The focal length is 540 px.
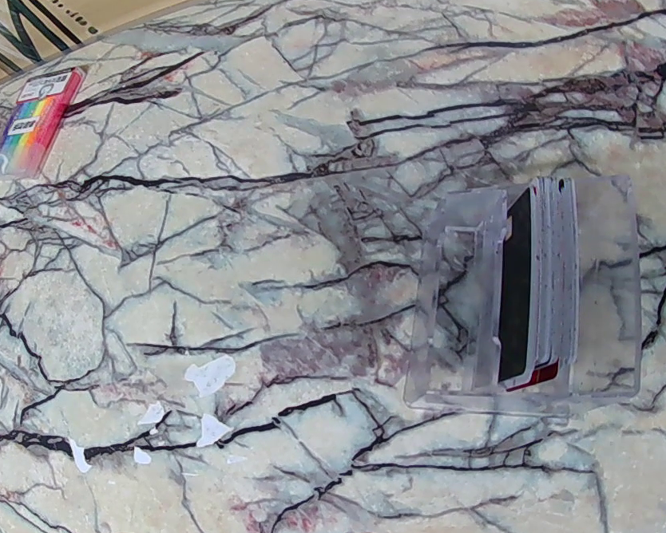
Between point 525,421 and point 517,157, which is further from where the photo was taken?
point 517,157

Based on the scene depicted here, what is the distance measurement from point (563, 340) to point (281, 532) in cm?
18.5

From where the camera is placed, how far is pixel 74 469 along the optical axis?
33.2 centimetres

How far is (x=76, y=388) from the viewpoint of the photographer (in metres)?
0.358

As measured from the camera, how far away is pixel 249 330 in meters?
0.332

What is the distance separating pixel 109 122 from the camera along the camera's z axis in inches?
18.08

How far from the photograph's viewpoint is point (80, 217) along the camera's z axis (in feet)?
1.389

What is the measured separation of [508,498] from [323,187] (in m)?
0.225

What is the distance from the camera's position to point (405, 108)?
356 mm

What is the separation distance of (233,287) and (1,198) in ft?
1.059

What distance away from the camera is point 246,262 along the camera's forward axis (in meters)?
0.351

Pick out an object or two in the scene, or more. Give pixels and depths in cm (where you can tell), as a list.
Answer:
- clear case (609, 286)
- cards (518, 286): 22.6 cm

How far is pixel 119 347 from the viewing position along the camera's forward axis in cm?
35.9

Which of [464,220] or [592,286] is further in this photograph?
[464,220]

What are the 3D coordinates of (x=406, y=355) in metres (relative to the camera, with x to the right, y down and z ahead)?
(0.041, 0.049, 0.295)

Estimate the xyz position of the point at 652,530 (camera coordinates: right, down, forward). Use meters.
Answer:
(0.175, 0.136, 0.211)

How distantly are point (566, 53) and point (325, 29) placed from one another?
19.8 centimetres

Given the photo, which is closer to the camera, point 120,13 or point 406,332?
point 406,332
